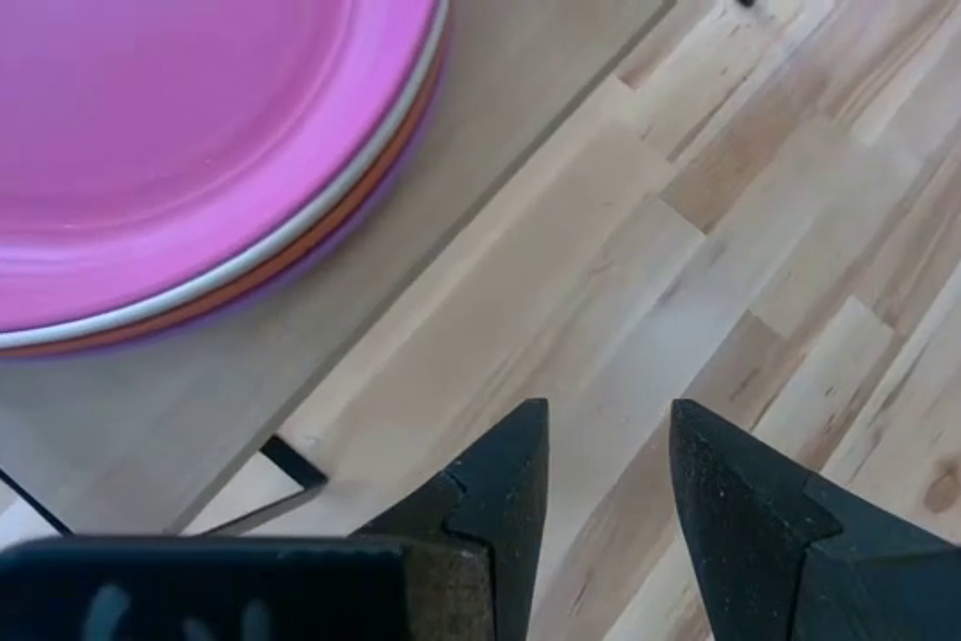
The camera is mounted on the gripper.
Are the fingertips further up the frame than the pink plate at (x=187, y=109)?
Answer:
no
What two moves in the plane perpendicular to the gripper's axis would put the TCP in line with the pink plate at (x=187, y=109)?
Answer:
left by 10.5 centimetres; up by 5.8 centimetres
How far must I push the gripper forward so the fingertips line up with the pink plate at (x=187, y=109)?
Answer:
about 5.6 centimetres
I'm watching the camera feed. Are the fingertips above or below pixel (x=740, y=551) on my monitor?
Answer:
above
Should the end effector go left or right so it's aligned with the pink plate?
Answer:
left
